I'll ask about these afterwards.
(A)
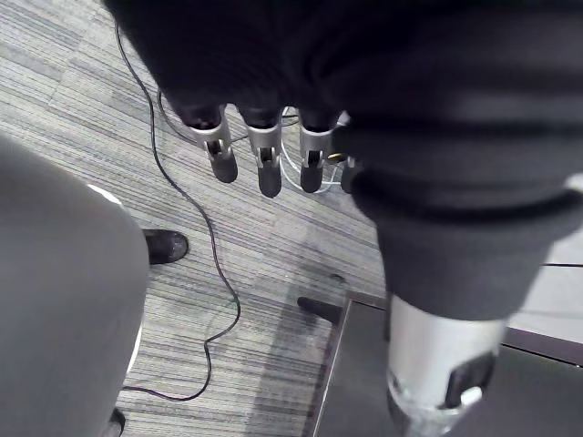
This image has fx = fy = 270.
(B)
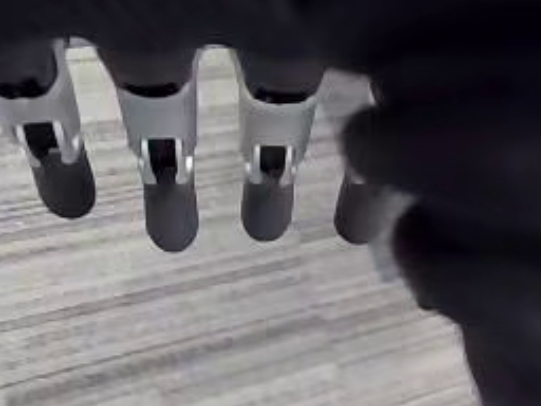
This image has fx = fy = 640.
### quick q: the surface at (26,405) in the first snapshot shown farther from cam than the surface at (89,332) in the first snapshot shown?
No.

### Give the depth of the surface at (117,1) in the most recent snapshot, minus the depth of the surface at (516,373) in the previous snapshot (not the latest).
-16.7 centimetres.

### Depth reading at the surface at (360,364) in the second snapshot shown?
Roughly 67.6 centimetres.

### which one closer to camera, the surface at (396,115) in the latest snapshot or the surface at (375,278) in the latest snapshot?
The surface at (396,115) in the latest snapshot.

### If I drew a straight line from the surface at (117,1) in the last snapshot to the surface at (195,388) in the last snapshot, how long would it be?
Roughly 56.4 centimetres.

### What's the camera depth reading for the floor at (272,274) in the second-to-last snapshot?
Roughly 65.4 centimetres.

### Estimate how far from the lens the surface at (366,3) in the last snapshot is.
Roughly 6.4 centimetres.

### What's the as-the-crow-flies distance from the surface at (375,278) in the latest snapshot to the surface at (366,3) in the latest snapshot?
Roughly 67.4 centimetres.

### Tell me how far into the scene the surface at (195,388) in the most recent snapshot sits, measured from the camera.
Roughly 60.4 centimetres.

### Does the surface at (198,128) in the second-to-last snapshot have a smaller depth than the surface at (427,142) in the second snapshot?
No.

